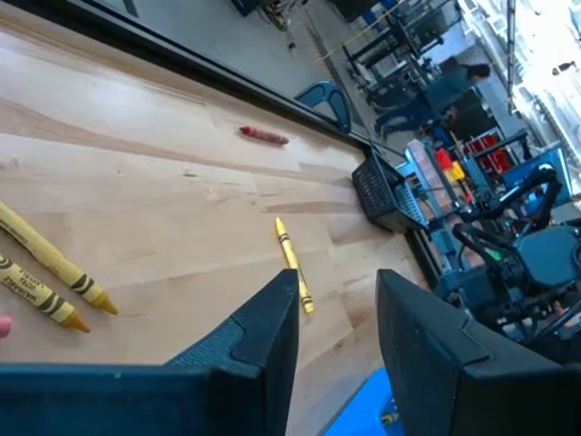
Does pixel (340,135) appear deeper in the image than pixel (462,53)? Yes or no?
No.

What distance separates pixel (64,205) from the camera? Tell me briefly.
0.21 meters, roughly.

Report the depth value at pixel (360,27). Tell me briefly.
Pixel (360,27) sits about 5.09 meters away.

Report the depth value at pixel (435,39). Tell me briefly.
That's 4.53 meters.

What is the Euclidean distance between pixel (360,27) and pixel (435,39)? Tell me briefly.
Roughly 1.04 meters in a straight line.

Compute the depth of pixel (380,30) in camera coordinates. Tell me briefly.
About 4.89 meters from the camera.

